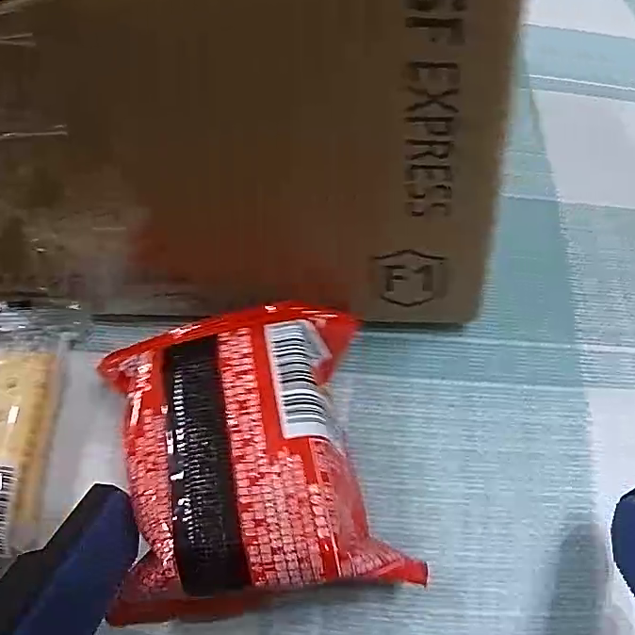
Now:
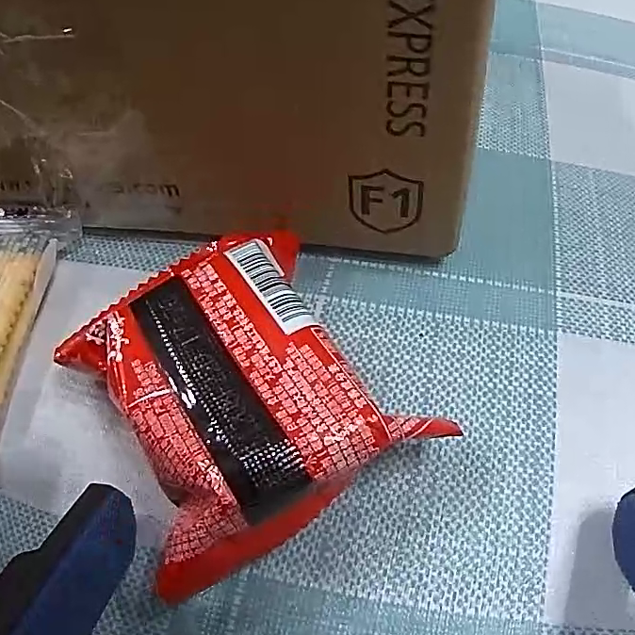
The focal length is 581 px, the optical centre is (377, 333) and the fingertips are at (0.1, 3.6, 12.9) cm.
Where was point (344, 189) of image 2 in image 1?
[364, 269]
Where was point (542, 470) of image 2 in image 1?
[582, 531]
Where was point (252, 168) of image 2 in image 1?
[273, 255]
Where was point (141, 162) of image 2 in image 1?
[147, 250]
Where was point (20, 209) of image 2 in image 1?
[23, 301]
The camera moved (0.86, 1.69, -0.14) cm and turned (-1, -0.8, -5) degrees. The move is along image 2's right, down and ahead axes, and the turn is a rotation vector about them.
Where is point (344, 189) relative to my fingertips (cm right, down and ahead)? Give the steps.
In image 1: (364, 269)
Lens distortion: small
Without the rotation = (364, 269) rotated by (1, 0.8, 5) degrees = (378, 258)
Parallax in y = 258 − 189 = 69 px
Pixels from centre = 258 − 333 = -75 px
Depth = (focal length × move down − pixels from centre × move ahead) / parallax = (581 × 1.69 − (-75) × (-0.14)) / 69 = (981.89 − 10.5) / 69 = 971.39 / 69 = 14.1 cm
Right of the camera = (x − centre x) × depth / focal length = (344 − 377) × 14.1 / 581 = -0.8 cm
Down from the camera = (y − centre y) × depth / focal length = (189 − 333) × 14.1 / 581 = -3.5 cm
Offset = (right, down, depth) − fingertips = (-0.8, -3.5, 14.1) − (0.1, 3.6, 12.9) = (-0.9, -7.1, 1.2) cm
Would the fingertips close on that exact spot? no
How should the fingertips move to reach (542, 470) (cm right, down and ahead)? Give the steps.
In image 1: (582, 531)
Lens distortion: too large to triangulate
Depth by eye ≈ 12.5 cm
Right of the camera ≈ 3.7 cm
Down from the camera ≈ 3.1 cm
Offset = (right, down, depth) − fingertips = (3.7, 3.1, 12.5) − (0.1, 3.6, 12.9) = (3.6, -0.5, -0.4) cm
Would the fingertips close on that exact spot? maybe
